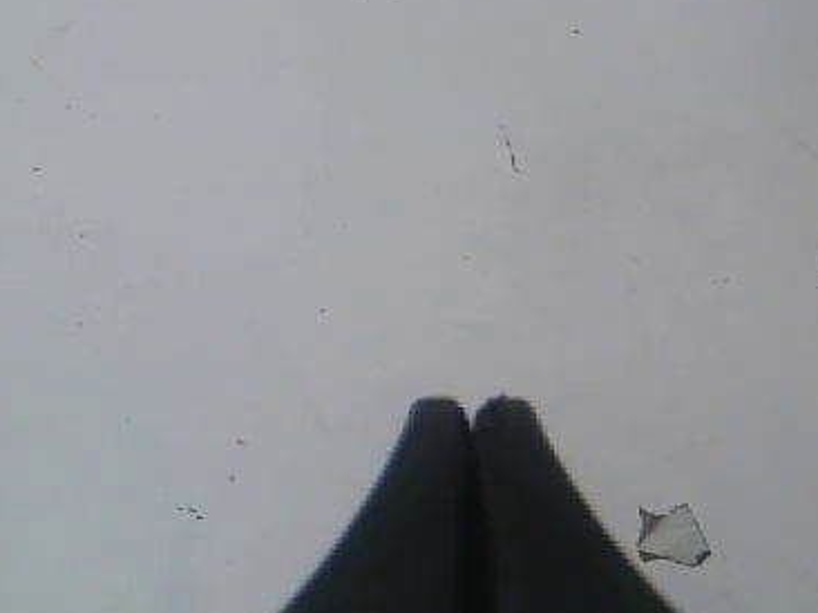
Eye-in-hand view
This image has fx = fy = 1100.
Q: How wide does the small white scrap measure? No need to be exact. Use a full sentence.
A: The width of the small white scrap is 2 cm.
Q: Can you tell how far the small white scrap is from the camera? No need to be exact. Use a full sentence.
A: Along the camera's viewing axis, the small white scrap is 32 cm out.
